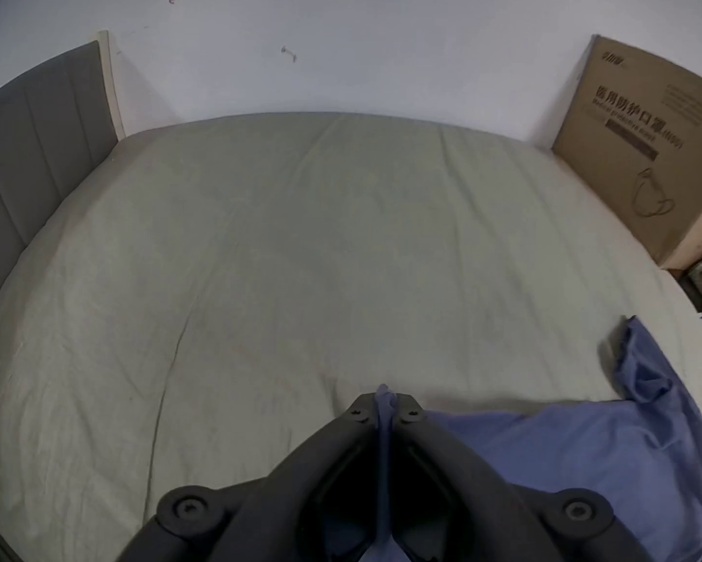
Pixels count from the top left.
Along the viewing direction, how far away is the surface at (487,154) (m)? approximately 0.575 meters
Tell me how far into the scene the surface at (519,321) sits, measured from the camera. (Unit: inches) approximately 10.5 inches
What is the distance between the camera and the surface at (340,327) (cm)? approximately 25.7 centimeters
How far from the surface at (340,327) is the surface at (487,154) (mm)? approximately 585 millimeters
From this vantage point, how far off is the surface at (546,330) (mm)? approximately 260 millimeters
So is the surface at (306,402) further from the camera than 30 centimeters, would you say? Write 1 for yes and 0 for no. 0
